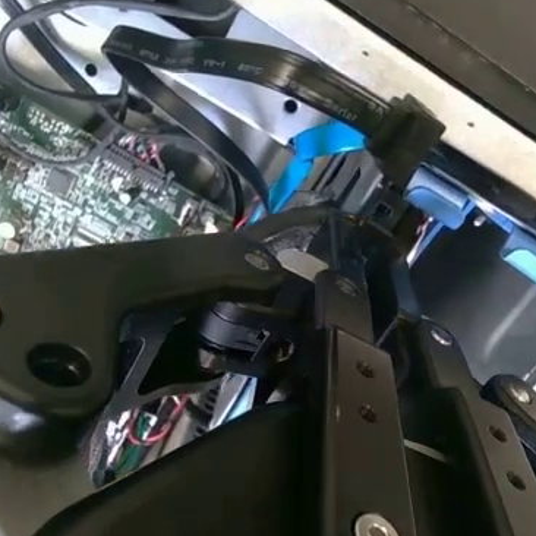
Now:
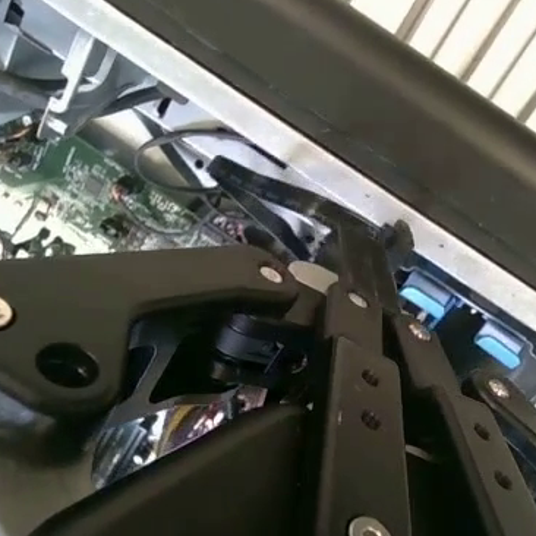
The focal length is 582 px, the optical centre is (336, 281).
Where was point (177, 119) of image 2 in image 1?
out of view
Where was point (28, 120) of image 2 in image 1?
out of view
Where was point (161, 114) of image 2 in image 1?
out of view
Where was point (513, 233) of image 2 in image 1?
out of view
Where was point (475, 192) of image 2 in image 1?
[521, 41]
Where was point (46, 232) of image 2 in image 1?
out of view
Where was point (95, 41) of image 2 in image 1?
out of view
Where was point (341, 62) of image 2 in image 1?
out of view
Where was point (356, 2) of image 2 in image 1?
out of view
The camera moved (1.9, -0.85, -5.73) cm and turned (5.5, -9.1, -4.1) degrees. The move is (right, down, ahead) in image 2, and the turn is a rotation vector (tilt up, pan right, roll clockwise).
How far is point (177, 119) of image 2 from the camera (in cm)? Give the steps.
Match in image 1: out of view, so can't triangulate
Estimated depth ≈ 25.5 cm
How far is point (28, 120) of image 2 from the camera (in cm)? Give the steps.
Match in image 1: out of view, so can't triangulate
Estimated depth ≈ 35.3 cm
